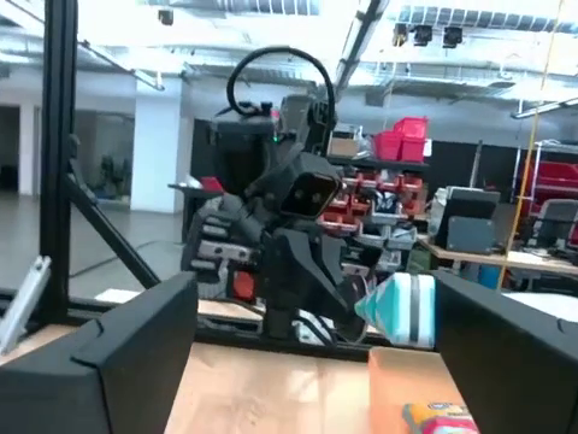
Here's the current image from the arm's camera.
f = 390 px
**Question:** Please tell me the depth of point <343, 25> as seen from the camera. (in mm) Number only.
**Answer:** 3761

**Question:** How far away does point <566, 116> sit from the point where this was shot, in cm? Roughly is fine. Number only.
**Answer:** 471

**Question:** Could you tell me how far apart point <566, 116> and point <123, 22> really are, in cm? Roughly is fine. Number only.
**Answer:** 523

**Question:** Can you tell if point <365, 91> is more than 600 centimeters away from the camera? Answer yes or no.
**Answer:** No

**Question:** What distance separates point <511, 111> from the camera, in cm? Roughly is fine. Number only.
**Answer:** 475

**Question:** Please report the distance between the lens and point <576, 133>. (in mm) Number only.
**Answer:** 4689

